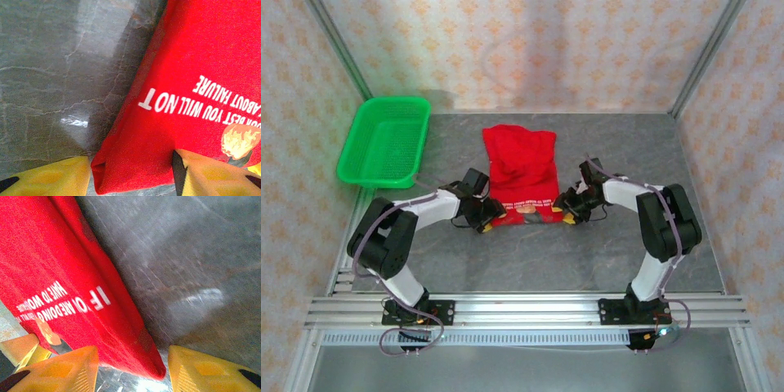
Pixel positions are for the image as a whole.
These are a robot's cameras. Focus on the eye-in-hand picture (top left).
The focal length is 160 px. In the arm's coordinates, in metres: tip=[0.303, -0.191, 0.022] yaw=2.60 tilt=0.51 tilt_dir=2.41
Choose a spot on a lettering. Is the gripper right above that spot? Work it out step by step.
Lettering: pixel (171, 107)
Where the gripper would land: (130, 157)
Gap right in the picture ≈ 0.022 m
Gap up in the picture ≈ 0.031 m
Picture right, in the arm's axes = (cos(yaw), sin(yaw)) = (cos(2.60), sin(2.60)) = (-0.857, 0.516)
Picture up, in the arm's axes = (-sin(yaw), cos(yaw)) = (-0.516, -0.857)
Move = gap right × picture right + gap up × picture up = 0.022 × (-0.857, 0.516) + 0.031 × (-0.516, -0.857) = (-0.035, -0.015) m
New position = tip + move = (0.303, -0.191) + (-0.035, -0.015) = (0.268, -0.206) m
Length of the move = √((-0.035)² + (-0.015)²) = 0.038 m
Lined up (within 0.02 m)? 0.038 ≥ 0.02, so no
